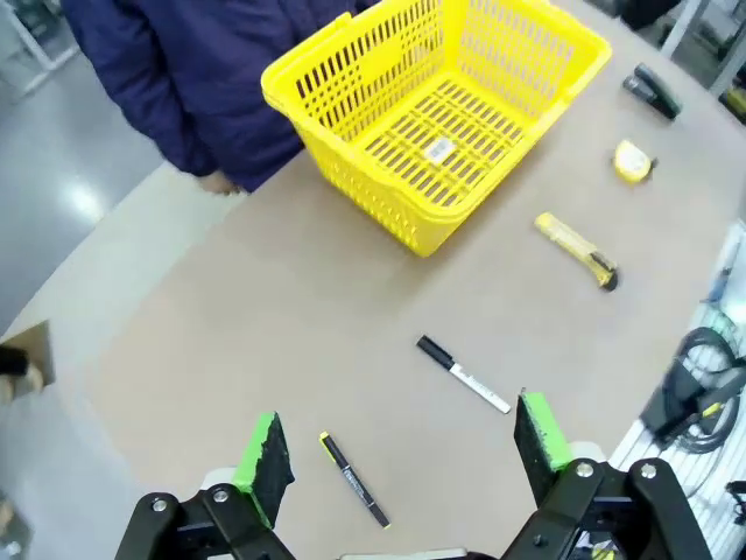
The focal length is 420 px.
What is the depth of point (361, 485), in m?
0.444
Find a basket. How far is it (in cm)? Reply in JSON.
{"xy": [415, 99], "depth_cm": 59.7}
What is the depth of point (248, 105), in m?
0.603
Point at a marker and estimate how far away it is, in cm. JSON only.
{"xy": [428, 347], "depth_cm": 48.8}
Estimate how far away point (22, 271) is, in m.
1.533
